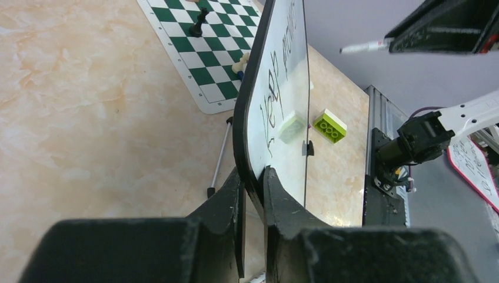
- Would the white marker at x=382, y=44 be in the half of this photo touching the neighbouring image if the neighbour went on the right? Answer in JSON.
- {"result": "yes"}
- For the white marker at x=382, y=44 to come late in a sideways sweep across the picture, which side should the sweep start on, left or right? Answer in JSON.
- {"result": "left"}
